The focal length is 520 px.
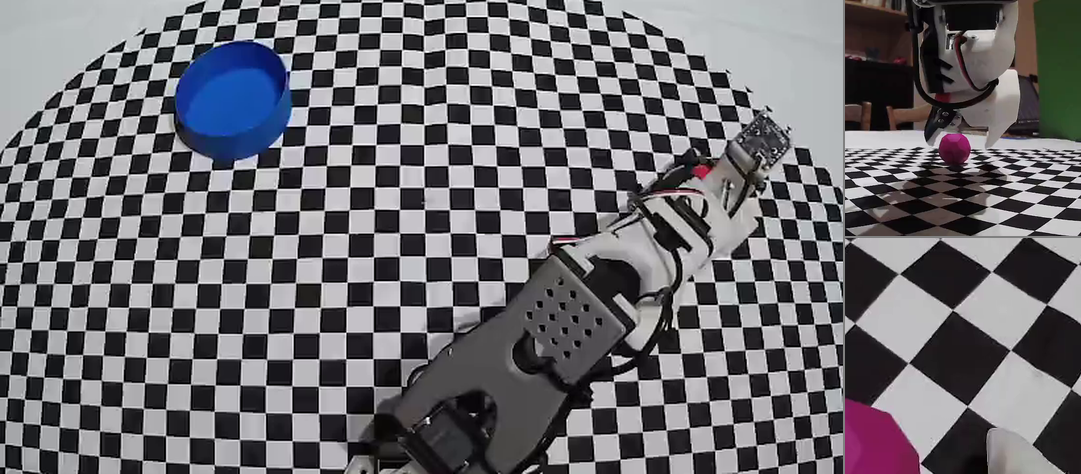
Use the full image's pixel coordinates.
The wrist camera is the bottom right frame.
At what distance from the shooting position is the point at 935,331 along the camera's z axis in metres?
0.145

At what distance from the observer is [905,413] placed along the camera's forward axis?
0.439 feet

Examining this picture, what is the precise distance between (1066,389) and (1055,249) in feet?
0.162

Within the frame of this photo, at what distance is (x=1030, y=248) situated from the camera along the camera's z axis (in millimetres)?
161

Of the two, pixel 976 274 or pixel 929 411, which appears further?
pixel 976 274

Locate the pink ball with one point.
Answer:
(846, 473)

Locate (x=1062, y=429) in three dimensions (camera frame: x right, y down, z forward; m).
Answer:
(0.026, 0.019, 0.133)

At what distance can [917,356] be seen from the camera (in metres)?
0.141

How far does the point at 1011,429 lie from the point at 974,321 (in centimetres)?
3.3

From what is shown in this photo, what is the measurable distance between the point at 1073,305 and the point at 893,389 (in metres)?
0.059

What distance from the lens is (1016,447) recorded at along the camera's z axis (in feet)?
0.350

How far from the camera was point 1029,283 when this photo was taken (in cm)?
15.4

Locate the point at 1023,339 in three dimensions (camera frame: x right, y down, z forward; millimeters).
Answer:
(17, -5, 145)

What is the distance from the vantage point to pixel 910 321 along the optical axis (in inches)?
5.75

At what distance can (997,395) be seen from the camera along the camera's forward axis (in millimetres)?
137

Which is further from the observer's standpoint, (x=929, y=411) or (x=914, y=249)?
(x=914, y=249)

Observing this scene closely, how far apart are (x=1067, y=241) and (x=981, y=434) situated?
72 millimetres

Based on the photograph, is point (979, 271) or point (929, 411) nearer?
point (929, 411)
